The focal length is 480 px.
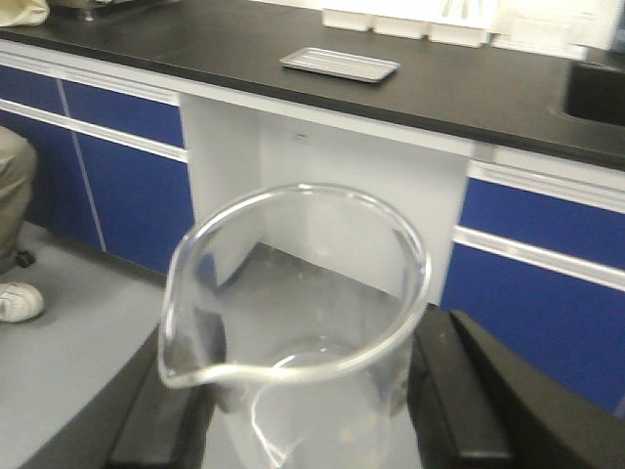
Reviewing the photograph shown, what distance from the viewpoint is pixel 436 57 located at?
1.20 m

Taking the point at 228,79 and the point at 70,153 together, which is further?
the point at 70,153

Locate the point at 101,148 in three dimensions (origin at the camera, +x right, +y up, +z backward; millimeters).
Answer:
(-595, 196, -1360)

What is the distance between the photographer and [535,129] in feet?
2.77

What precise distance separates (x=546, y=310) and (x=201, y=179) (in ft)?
2.90

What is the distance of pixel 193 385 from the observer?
0.279ft

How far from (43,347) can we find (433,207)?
1.19 meters

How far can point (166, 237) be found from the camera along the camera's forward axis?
1.44 metres

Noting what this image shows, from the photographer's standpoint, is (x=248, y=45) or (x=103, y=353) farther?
(x=103, y=353)

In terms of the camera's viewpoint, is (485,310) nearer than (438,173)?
Yes

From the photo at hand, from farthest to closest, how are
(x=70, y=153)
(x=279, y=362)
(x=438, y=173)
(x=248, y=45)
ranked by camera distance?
(x=70, y=153)
(x=438, y=173)
(x=248, y=45)
(x=279, y=362)

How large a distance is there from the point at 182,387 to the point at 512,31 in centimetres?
142.7

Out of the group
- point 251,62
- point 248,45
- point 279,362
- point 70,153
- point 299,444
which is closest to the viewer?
point 299,444

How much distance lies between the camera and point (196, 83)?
1072 millimetres

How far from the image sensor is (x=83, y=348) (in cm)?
140.2

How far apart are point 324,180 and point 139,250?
629 mm

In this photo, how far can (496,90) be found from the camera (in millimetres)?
1006

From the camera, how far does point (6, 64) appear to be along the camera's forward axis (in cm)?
135.6

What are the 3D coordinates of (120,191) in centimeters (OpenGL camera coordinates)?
(-56.5, 7.6, -142.0)

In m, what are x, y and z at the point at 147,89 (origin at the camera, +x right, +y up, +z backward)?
(-0.398, 0.310, -1.167)

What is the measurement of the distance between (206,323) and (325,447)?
3.6 cm

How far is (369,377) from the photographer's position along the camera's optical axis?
92mm
